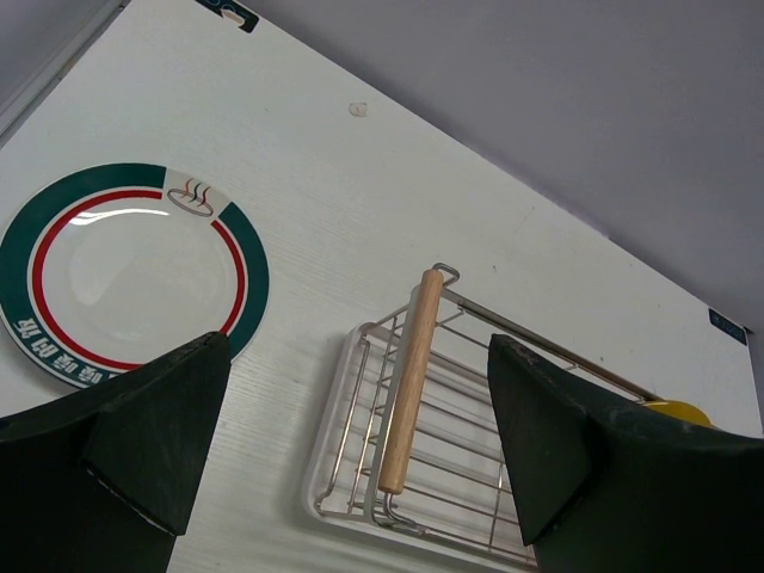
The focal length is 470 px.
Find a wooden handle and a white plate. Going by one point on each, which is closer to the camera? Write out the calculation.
Wooden handle: at (394, 470), depth ≈ 25.6 cm
White plate: at (128, 259), depth ≈ 38.9 cm
Depths: 25.6 < 38.9
Closer: wooden handle
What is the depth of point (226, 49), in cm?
52.3
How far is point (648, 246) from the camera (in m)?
0.766
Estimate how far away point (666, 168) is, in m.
0.633
